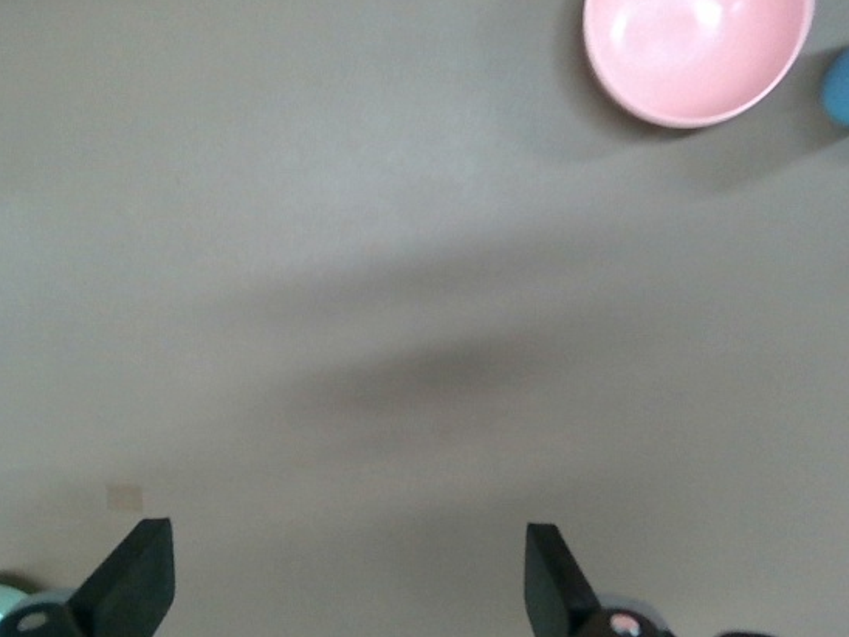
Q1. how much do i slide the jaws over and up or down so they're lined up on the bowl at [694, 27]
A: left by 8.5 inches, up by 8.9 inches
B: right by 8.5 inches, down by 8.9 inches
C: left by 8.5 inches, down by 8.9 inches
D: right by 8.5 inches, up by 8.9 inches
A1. D

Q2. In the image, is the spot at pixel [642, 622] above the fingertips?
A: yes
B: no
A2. B

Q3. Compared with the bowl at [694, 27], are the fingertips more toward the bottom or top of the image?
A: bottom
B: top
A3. A

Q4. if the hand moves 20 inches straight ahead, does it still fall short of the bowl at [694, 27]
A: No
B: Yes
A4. A

